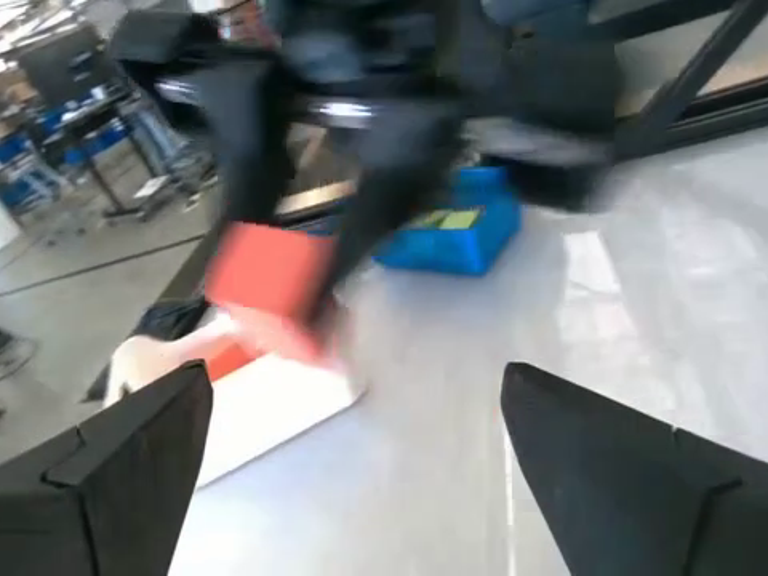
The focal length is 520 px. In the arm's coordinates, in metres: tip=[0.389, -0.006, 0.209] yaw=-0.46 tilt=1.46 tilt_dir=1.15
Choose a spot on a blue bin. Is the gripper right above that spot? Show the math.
Blue bin: pixel (452, 242)
Spot straight below the gripper: below the picture
Gap right in the picture ~ 0.071 m
Gap up in the picture ~ 0.342 m
Picture right, in the arm's axes = (cos(yaw), sin(yaw)) = (cos(-0.46), sin(-0.46)) = (0.896, -0.444)
Picture up, in the arm's axes = (-sin(yaw), cos(yaw)) = (0.444, 0.896)
Move = gap right * picture right + gap up * picture up = 0.071 * (0.896, -0.444) + 0.342 * (0.444, 0.896) = (0.215, 0.275) m
Goal = tip + move = (0.389, -0.006) + (0.215, 0.275) = (0.604, 0.269) m
Distance to move = sqrt(0.215**2 + 0.275**2) = 0.349 m
Lined up (within 0.02 m)? 0.349 >= 0.02, so no
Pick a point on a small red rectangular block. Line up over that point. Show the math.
Small red rectangular block: pixel (269, 263)
Spot straight below the gripper: below the picture
Gap right in the picture ~ -0.020 m
Gap up in the picture ~ 0.056 m
Picture right, in the arm's axes = (cos(yaw), sin(yaw)) = (cos(-0.46), sin(-0.46)) = (0.896, -0.444)
Picture up, in the arm's axes = (-sin(yaw), cos(yaw)) = (0.444, 0.896)
Move = gap right * picture right + gap up * picture up = -0.020 * (0.896, -0.444) + 0.056 * (0.444, 0.896) = (0.007, 0.059) m
Goal = tip + move = (0.389, -0.006) + (0.007, 0.059) = (0.396, 0.053) m
Distance to move = sqrt(0.007**2 + 0.059**2) = 0.059 m
Lined up to begin with (within 0.02 m)? 0.059 >= 0.02, so no
